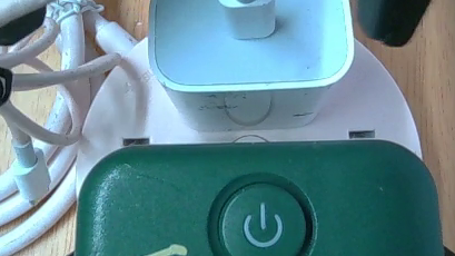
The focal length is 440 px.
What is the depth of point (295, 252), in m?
0.062
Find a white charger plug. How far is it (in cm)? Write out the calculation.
Position in the image: (254, 60)
Opposite edges: (150, 46), (353, 39)
Size in the image = √((353 - 150)² + (46 - 39)²) = 203 px
Actual size ≈ 4.2 cm
Depth = focal length × actual size / size in the image = 440 × 4.2 / 203 = 9.1 cm
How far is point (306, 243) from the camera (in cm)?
6.4
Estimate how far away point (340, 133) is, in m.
0.140
